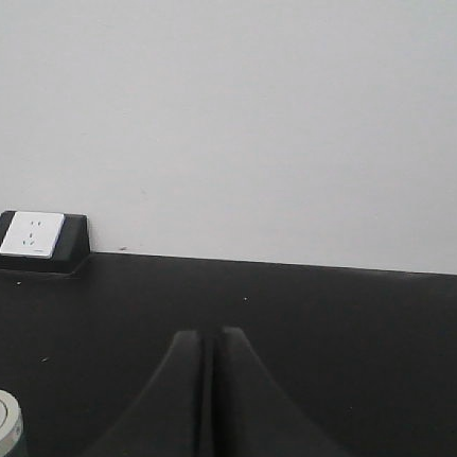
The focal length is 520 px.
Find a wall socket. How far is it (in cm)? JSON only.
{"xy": [32, 233], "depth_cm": 86.2}
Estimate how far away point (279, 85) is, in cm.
75.7
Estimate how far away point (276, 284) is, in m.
0.80
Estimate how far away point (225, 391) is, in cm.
9.4
